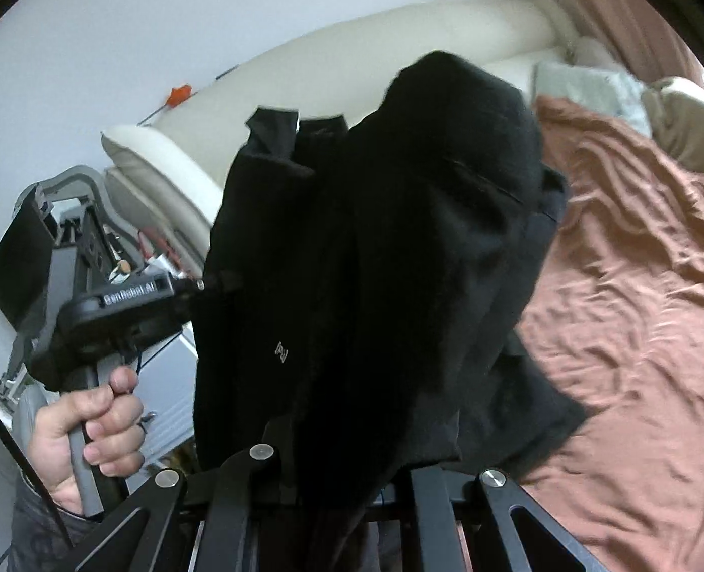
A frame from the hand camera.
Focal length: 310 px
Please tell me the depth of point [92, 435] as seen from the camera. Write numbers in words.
thirteen centimetres

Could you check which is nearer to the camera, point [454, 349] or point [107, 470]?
point [454, 349]

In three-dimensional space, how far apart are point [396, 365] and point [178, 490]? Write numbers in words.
seven centimetres

